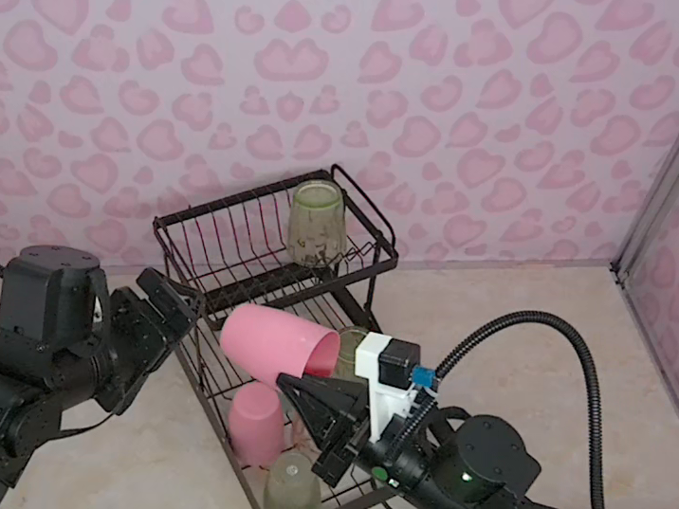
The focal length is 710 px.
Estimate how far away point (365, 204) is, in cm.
94.4
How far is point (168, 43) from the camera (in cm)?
96.3
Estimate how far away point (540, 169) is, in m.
1.117
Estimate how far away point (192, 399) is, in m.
1.041
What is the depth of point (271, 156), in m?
1.094
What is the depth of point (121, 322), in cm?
60.7
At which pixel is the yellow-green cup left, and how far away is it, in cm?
(317, 208), 91.2 cm
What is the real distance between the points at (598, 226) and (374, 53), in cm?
52.4
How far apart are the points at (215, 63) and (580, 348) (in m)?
0.638
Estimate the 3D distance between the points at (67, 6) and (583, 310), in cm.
93.1
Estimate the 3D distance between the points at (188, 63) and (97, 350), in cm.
57.1
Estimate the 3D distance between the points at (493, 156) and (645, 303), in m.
0.398
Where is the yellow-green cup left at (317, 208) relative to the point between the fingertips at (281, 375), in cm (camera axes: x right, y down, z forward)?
5.7, -20.0, 23.9
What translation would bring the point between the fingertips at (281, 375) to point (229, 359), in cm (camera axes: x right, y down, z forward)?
-5.1, -1.3, 5.4
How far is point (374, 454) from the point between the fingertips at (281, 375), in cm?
11.5
